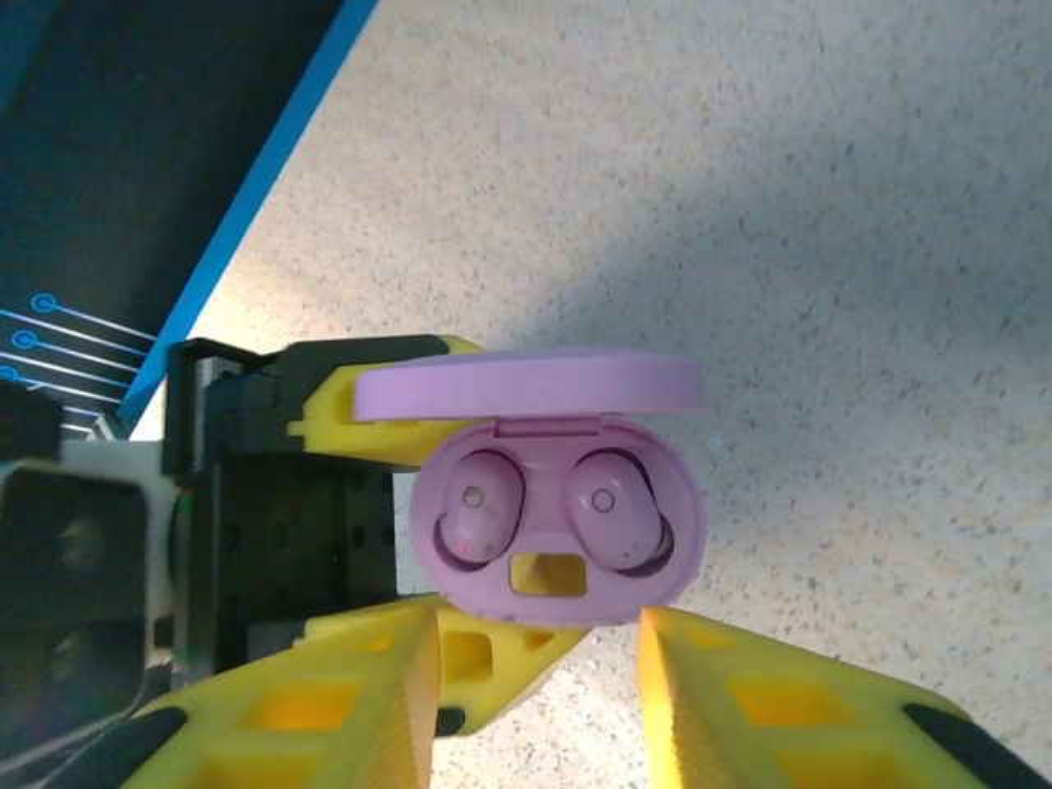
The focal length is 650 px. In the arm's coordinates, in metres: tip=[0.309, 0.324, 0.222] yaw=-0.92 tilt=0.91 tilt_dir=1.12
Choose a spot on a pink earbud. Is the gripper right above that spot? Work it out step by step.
Pink earbud: pixel (484, 497)
Spot straight below the gripper: (621, 635)
Gap right in the picture ≈ -0.020 m
Gap up in the picture ≈ 0.025 m
Picture right, in the arm's axes = (cos(yaw), sin(yaw)) = (cos(-0.92), sin(-0.92)) = (0.606, -0.796)
Picture up, in the arm's axes = (-sin(yaw), cos(yaw)) = (0.796, 0.606)
Move = gap right · picture right + gap up · picture up = -0.020 · (0.606, -0.796) + 0.025 · (0.796, 0.606) = (0.008, 0.031) m
Target = tip + move = (0.309, 0.324) + (0.008, 0.031) = (0.317, 0.355) m
Distance to move = √(0.008² + 0.031²) = 0.032 m
Lined up (within 0.02 m)? 0.032 ≥ 0.02, so no
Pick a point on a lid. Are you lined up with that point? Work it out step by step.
Lid: pixel (564, 382)
Spot straight below the gripper: (621, 635)
Gap right in the picture ≈ 0.011 m (as if seen from straight overhead; perspective puts the point's pixel left of the landing spot)
Gap up in the picture ≈ 0.034 m
Picture right, in the arm's axes = (cos(yaw), sin(yaw)) = (cos(-0.92), sin(-0.92)) = (0.606, -0.796)
Picture up, in the arm's axes = (-sin(yaw), cos(yaw)) = (0.796, 0.606)
Move = gap right · picture right + gap up · picture up = 0.011 · (0.606, -0.796) + 0.034 · (0.796, 0.606) = (0.034, 0.012) m
Target = tip + move = (0.309, 0.324) + (0.034, 0.012) = (0.343, 0.336) m
Distance to move = √(0.034² + 0.012²) = 0.036 m
Lined up (within 0.02 m)? 0.036 ≥ 0.02, so no
